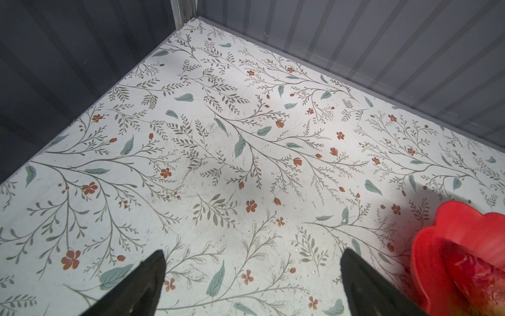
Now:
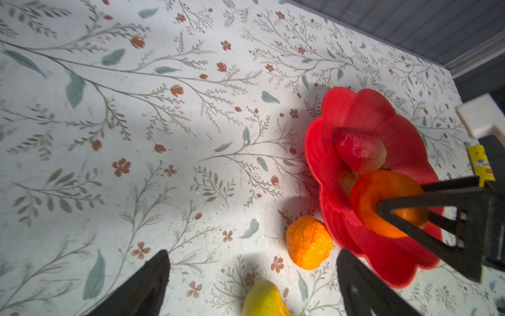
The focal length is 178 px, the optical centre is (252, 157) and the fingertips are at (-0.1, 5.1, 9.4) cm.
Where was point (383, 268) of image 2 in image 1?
out of view
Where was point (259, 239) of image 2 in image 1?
out of view
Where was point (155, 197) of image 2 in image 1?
[266, 238]
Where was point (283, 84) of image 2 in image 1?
[388, 178]
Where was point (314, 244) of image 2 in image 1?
out of view
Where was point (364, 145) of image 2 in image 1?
[492, 279]
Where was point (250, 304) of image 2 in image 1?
out of view
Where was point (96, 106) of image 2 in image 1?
[247, 160]
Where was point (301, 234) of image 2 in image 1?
out of view
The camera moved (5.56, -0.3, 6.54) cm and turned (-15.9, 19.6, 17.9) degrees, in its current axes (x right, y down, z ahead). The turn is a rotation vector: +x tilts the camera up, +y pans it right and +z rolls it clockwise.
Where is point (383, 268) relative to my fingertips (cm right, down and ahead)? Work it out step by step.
In image 1: out of view, so can't triangulate
Estimated depth ≈ 20.7 cm
Right of the camera ≈ 15.2 cm
Down from the camera ≈ 12.1 cm
From the fingertips = (right, down, depth) - fingertips = (15.2, 12.1, 20.7) - (-0.1, 5.1, 9.4) = (15.3, 7.0, 11.3) cm
Between the fingers? no
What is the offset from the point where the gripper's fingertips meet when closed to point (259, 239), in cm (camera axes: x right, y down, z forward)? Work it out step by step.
In image 1: out of view, so can't triangulate
Estimated depth ≈ 21.0 cm
Right of the camera ≈ 0.8 cm
Down from the camera ≈ 9.0 cm
From the fingertips = (right, down, depth) - fingertips = (0.8, 9.0, 21.0) - (-0.1, 5.1, 9.4) = (0.9, 3.9, 11.6) cm
Between the fingers? no
